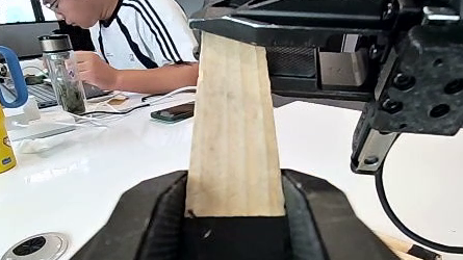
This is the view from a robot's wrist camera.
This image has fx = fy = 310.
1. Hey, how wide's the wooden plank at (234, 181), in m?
Roughly 0.026m
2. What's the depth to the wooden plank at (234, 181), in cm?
Roughly 9.0cm
